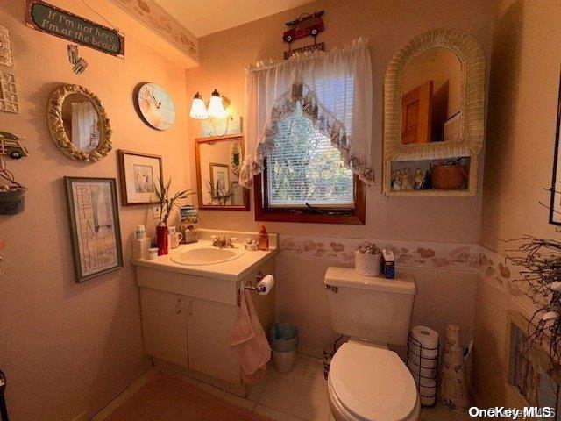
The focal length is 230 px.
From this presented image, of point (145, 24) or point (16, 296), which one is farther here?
point (145, 24)

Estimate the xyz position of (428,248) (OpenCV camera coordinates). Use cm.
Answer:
(96, 25, 147)

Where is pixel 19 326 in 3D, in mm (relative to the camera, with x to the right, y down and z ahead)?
(-1252, 557, 1084)

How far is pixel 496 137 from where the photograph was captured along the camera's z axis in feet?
4.08

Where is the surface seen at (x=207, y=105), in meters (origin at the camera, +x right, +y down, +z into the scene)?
(-0.61, -0.88, 1.89)

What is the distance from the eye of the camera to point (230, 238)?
1.91 metres

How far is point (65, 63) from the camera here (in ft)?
4.03

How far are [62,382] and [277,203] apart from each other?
5.45 ft

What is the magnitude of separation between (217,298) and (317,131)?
1.29m

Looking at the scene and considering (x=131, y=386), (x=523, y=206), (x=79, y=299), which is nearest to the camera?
(x=523, y=206)

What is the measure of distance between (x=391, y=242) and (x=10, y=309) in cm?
209

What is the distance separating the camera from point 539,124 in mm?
932

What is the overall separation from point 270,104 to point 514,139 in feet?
4.50

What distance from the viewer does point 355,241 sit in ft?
5.31

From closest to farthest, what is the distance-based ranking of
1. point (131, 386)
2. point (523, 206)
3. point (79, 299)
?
point (523, 206), point (79, 299), point (131, 386)

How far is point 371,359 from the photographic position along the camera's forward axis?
118 centimetres

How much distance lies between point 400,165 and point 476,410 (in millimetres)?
1462

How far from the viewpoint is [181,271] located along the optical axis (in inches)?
55.7

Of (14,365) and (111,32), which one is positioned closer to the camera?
(14,365)

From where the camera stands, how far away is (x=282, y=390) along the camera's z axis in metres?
1.54

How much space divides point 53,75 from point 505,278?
8.37ft

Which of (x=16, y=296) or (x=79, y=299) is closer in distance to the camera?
(x=16, y=296)

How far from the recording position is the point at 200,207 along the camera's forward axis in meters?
2.07
